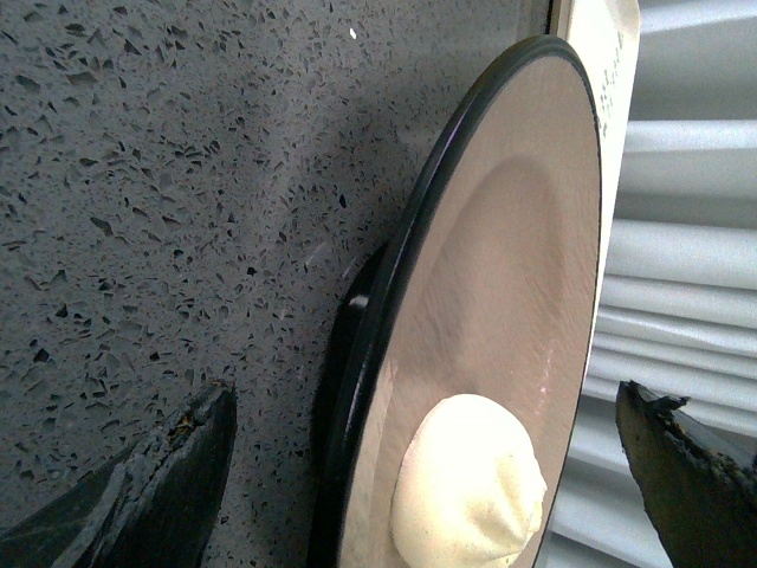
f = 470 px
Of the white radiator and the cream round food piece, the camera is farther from the white radiator.
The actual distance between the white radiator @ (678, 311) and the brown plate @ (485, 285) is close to 426 millimetres.
